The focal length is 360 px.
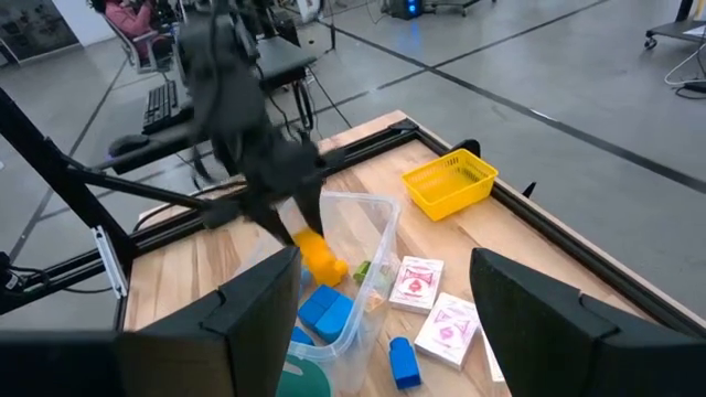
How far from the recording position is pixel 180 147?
3.838ft

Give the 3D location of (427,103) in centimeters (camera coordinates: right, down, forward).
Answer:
(59.9, -78.3, 291.2)

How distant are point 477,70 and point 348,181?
110.23 inches

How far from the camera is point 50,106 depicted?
4.280 meters

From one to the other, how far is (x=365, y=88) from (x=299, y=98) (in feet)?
6.198

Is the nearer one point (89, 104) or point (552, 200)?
point (552, 200)

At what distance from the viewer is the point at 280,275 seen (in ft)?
0.275

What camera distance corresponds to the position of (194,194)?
0.926 meters

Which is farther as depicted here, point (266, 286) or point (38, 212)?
point (38, 212)

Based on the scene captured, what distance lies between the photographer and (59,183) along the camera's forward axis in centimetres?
66.0

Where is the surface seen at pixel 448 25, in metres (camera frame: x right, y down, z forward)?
(1.122, -2.056, 4.230)

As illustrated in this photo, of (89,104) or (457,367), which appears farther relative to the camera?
(89,104)

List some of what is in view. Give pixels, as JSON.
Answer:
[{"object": "clear plastic container", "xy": [359, 259]}]

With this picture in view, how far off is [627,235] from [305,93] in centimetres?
154.5

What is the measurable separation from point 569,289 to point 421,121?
2.736m

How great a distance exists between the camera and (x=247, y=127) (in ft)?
1.196

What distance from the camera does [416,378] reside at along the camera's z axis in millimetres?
445

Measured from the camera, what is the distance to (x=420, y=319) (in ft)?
1.741
